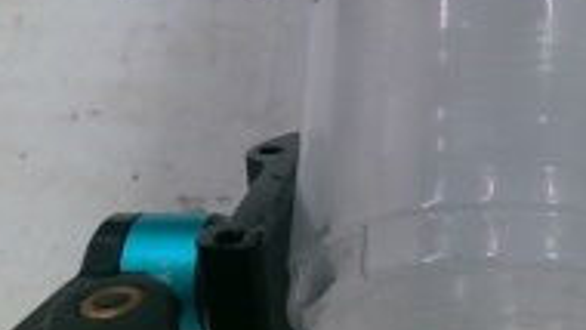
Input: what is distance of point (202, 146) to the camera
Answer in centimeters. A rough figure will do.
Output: 22
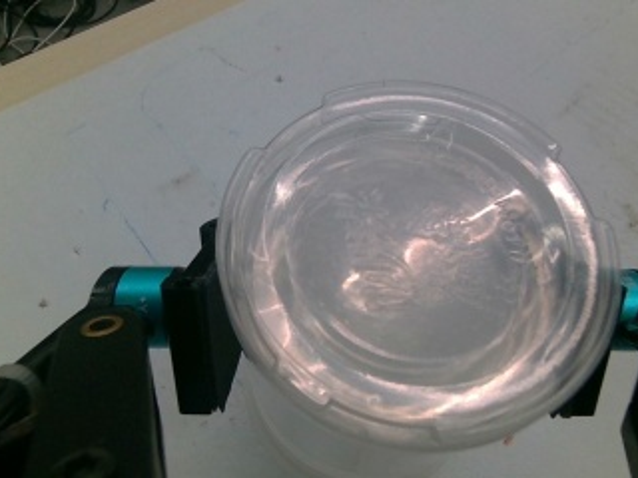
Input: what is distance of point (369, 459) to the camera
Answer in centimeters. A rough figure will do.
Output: 20
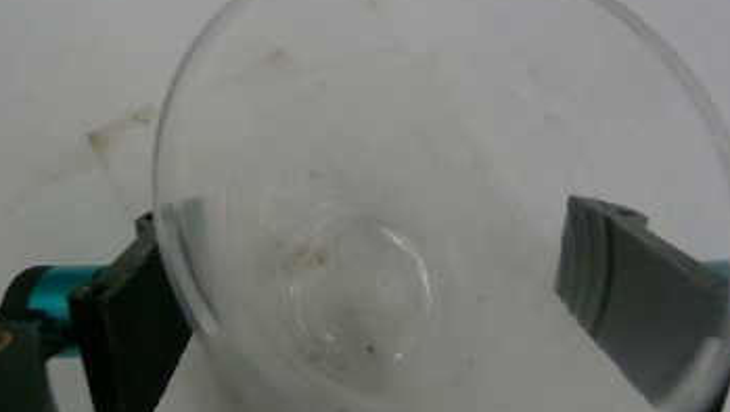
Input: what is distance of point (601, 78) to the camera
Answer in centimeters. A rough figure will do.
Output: 18
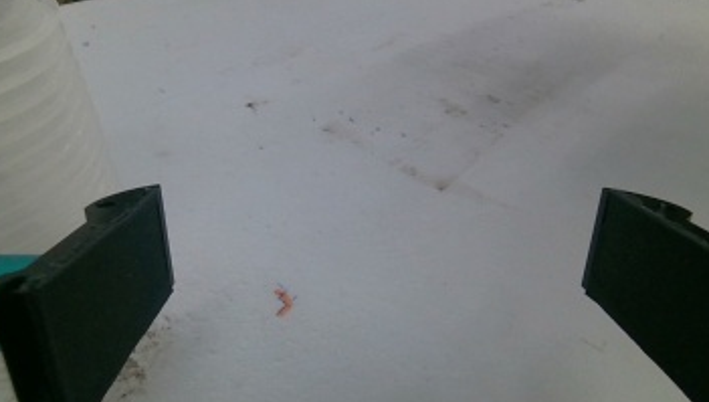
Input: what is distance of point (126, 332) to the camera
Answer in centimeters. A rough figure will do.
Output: 7
